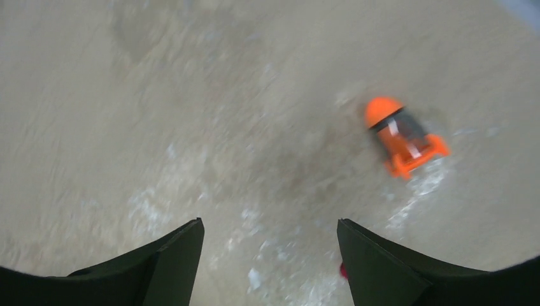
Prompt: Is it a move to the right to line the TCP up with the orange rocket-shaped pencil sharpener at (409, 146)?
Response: yep

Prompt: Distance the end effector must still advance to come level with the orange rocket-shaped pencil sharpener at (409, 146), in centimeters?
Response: Roughly 3.8 cm.

